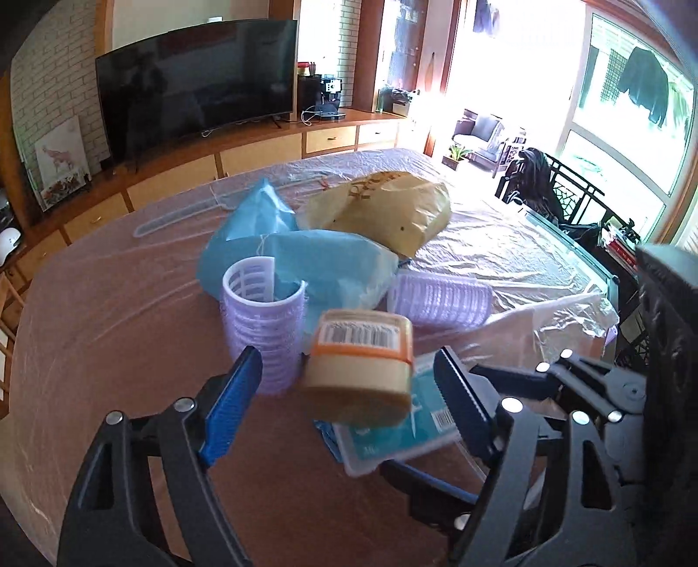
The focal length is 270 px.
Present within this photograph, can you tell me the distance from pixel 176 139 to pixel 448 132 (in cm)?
252.7

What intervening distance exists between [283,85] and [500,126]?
2.362 metres

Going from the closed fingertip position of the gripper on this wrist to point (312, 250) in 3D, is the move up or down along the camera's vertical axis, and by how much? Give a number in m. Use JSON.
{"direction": "up", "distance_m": 0.056}

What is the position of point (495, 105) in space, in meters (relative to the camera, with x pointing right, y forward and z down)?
(1.866, 2.424, -2.262)

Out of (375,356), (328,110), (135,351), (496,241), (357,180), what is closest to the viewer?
(375,356)

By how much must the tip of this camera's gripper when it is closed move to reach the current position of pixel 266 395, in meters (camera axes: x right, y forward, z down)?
(-0.048, 0.018, 0.031)

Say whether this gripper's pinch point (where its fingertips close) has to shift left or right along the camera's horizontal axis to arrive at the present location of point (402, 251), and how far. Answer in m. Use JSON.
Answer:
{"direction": "right", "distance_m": 0.038}

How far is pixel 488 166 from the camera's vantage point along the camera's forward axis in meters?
2.465

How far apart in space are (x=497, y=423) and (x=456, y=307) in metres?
0.118

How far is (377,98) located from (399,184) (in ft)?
7.869

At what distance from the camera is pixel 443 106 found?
2.047m

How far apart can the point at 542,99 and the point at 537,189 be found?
1779 mm

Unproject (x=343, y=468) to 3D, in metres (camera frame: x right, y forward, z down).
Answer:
(-0.002, 0.123, 0.100)

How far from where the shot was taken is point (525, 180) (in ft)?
4.822

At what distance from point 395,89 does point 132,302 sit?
2.583m

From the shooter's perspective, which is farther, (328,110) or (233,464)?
(328,110)

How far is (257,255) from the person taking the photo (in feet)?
0.486

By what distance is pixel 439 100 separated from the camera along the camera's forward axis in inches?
77.76

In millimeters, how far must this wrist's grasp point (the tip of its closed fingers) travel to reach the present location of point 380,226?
96

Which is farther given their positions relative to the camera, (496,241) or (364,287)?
(496,241)

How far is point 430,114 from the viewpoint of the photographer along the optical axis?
214.3 centimetres

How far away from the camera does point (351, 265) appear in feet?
0.533

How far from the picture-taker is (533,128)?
222.2 cm

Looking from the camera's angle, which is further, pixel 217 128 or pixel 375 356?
pixel 217 128

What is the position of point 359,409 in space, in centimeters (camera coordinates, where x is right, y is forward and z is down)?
(0.5, 10.0, 4.9)

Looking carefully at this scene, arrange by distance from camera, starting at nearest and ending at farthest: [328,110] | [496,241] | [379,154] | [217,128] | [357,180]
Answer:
1. [357,180]
2. [496,241]
3. [379,154]
4. [217,128]
5. [328,110]

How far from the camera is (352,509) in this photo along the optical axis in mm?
106
